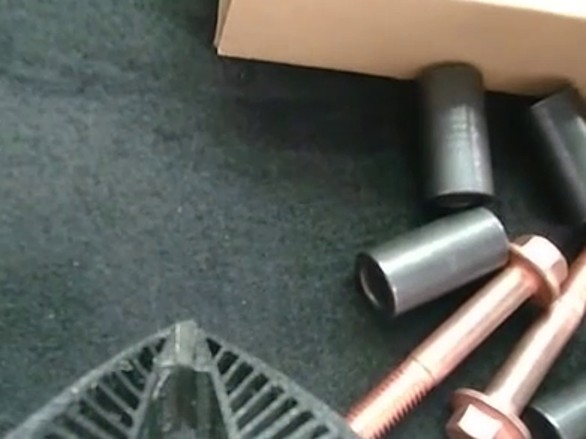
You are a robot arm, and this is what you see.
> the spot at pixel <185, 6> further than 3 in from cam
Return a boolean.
true
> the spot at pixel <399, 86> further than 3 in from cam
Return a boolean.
true
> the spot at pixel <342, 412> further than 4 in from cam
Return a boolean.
true
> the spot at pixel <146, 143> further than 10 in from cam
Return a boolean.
false
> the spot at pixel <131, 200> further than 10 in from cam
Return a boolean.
false
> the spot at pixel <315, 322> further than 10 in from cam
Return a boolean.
false
